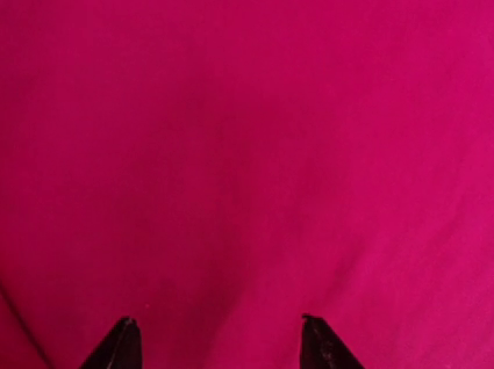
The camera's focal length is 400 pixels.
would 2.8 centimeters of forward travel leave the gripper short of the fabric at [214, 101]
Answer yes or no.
Yes
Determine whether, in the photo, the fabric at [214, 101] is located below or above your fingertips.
Above
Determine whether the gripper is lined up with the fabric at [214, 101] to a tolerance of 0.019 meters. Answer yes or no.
No
